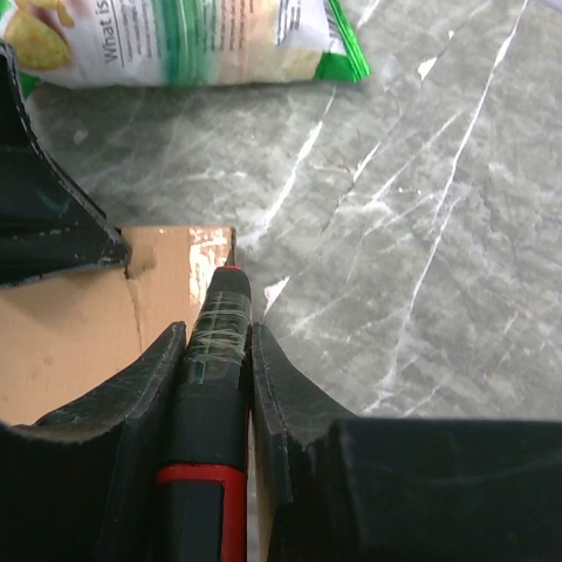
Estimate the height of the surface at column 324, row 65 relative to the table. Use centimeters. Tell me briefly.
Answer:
It's 2.6 cm up.
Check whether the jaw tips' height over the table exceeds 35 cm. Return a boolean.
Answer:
False.
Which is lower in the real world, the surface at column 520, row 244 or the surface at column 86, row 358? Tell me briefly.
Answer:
It's the surface at column 520, row 244.
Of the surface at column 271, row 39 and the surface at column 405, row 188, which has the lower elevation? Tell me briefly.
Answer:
The surface at column 405, row 188 is lower.
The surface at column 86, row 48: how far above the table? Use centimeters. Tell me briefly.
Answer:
Its height is 8.4 cm.
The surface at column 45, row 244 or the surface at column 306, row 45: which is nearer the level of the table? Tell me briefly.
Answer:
The surface at column 306, row 45 is lower.
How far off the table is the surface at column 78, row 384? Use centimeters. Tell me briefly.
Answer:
It's 6.3 cm up.
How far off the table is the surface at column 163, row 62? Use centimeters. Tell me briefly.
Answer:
Its height is 6.0 cm.
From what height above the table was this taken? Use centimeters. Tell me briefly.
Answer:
The camera is at 30.9 cm.
